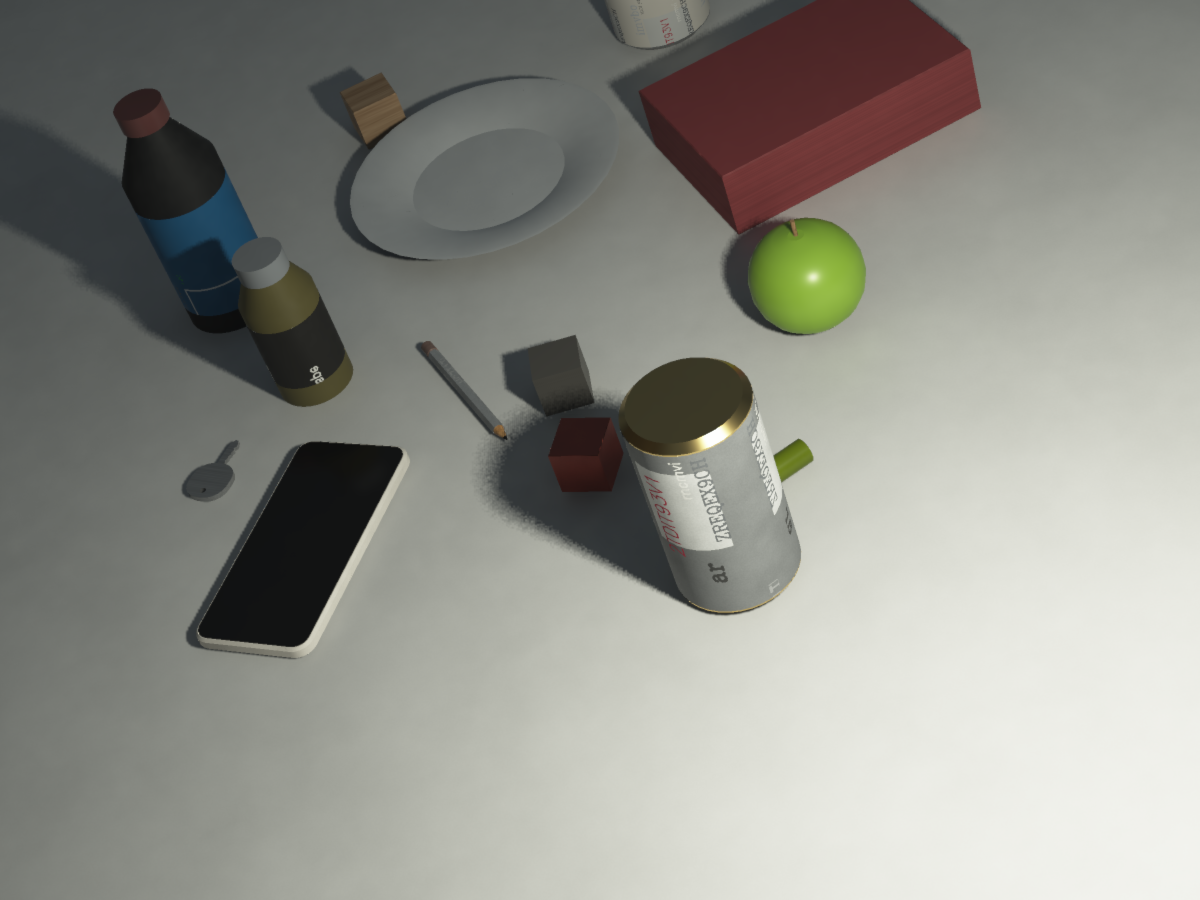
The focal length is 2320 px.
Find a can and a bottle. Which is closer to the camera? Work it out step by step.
Can: pixel (711, 483), depth: about 109.5 cm
Bottle: pixel (290, 325), depth: about 132.3 cm
Comparison: 109.5 < 132.3
Answer: can
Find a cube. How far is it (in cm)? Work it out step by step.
Location: (560, 375)
Endpoints: (551, 342), (570, 409)
Size in pixels = sqrt((570 - 551)^2 + (409 - 342)^2) = 70 px
Real size: about 3.9 cm
Depth = focal length * real size / size in pixels = 2320 * 3.9 / 70 = 129.3 cm
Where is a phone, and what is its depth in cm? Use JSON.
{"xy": [303, 549], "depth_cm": 126.8}
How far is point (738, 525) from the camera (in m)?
1.117
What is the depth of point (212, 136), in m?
1.599
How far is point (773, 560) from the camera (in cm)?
114.4
